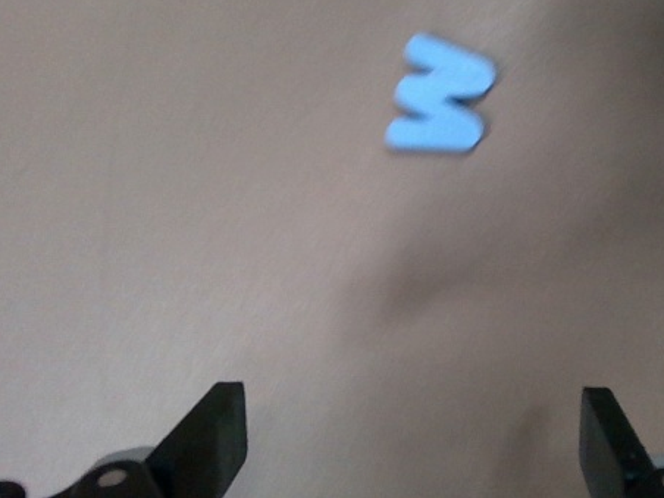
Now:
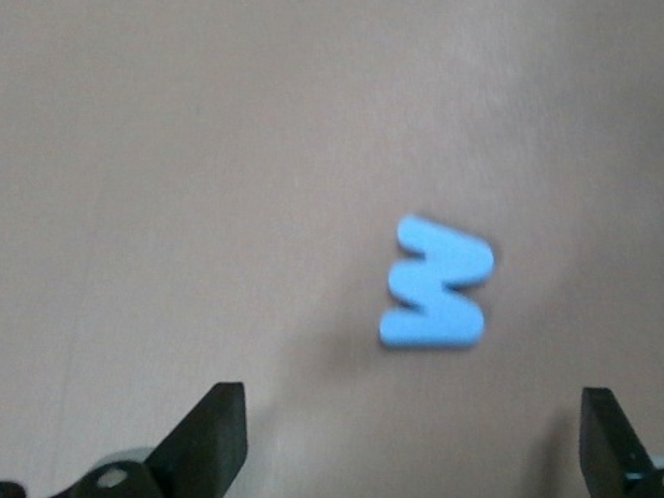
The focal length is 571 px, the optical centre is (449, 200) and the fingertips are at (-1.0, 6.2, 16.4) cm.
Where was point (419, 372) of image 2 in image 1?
[421, 175]
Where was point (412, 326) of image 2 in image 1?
[416, 133]
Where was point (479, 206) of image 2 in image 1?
[483, 28]
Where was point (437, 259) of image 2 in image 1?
[442, 74]
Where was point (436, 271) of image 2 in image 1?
[441, 85]
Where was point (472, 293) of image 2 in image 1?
[474, 104]
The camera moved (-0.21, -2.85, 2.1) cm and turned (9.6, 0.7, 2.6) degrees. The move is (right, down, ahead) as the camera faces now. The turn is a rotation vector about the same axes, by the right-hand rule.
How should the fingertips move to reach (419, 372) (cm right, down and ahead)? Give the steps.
Match in image 1: (421, 175)
Lens distortion: small
Corrected for the turn = (421, 175) rotated by (-9.6, -0.7, -2.6) degrees = (415, 273)
Shift in y = 273 - 372 = -99 px
Pixels from centre = 273 - 200 = 73 px
Depth = (focal length · move down - pixels from centre · move ahead) / shift = (571 · (-2.85) - 73 · 2.1) / (-99) = (-1627.35 - 153.3) / (-99) = -1780.65 / (-99) = 18.0 cm
Right of the camera = (x - centre x) · depth / focal length = (419 - 449) · 18.0 / 571 = -0.9 cm
Down from the camera = (y - centre y) · depth / focal length = (372 - 200) · 18.0 / 571 = 5.4 cm
From the fingertips = (right, down, depth) - fingertips = (-0.9, 5.4, 18.0) - (-1.0, 6.2, 16.4) = (0.1, -0.8, 1.6) cm
Between the fingers? no
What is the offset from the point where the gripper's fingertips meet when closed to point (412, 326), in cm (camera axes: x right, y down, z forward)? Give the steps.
Match in image 1: (416, 133)
Lens distortion: small
Corrected for the turn = (416, 133) rotated by (-9.6, -0.7, -2.6) degrees = (408, 231)
Shift in y = 231 - 326 = -95 px
Pixels from centre = 231 - 200 = 31 px
Depth = (focal length · move down - pixels from centre · move ahead) / shift = (571 · (-2.85) - 31 · 2.1) / (-95) = (-1627.35 - 65.1) / (-95) = -1692.45 / (-95) = 17.8 cm
Right of the camera = (x - centre x) · depth / focal length = (412 - 449) · 17.8 / 571 = -1.2 cm
Down from the camera = (y - centre y) · depth / focal length = (326 - 200) · 17.8 / 571 = 3.9 cm
From the fingertips = (right, down, depth) - fingertips = (-1.2, 3.9, 17.8) - (-1.0, 6.2, 16.4) = (-0.2, -2.3, 1.4) cm
Between the fingers? no
